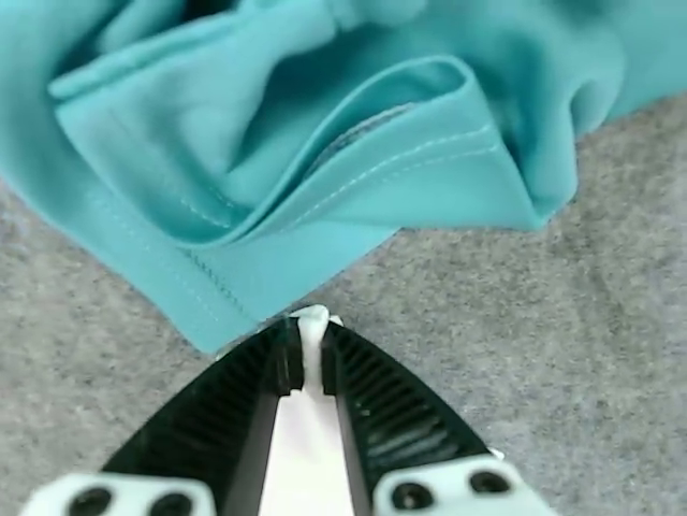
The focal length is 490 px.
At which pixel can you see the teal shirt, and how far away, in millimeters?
[269, 162], 107 millimeters

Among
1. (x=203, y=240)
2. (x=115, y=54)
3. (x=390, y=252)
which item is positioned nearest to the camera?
(x=115, y=54)

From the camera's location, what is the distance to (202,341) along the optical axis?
0.427ft

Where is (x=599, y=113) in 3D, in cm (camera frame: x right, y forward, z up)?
(5.0, 9.2, 2.6)

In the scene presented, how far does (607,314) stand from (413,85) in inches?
3.60

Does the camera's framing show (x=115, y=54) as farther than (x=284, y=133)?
No

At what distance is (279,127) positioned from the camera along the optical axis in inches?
4.07

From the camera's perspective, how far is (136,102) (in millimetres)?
75

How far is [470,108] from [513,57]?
0.012 m

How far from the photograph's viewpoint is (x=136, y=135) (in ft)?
0.272

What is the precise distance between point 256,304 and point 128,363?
45 mm

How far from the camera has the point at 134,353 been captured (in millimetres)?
139

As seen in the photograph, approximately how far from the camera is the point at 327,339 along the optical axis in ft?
0.396

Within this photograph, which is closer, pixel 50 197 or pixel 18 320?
pixel 50 197

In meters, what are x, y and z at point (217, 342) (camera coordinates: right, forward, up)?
(-0.031, 0.131, -0.024)

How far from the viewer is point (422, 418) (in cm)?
9.2

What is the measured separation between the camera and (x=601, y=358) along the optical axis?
14.0 centimetres

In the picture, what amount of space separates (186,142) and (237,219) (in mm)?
23
